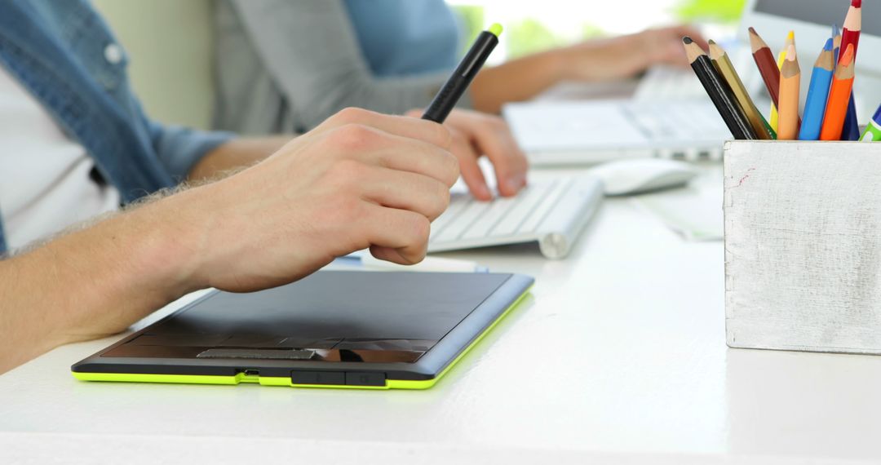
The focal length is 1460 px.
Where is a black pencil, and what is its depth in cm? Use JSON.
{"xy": [718, 91], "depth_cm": 71.8}
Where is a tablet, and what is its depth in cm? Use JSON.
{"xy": [318, 331], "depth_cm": 75.9}
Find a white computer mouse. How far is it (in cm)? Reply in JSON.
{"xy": [643, 175], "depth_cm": 122.3}
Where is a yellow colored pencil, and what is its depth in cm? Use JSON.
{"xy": [780, 66], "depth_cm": 72.2}
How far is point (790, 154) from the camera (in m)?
0.710
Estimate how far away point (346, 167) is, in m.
0.786
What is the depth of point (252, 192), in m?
0.801
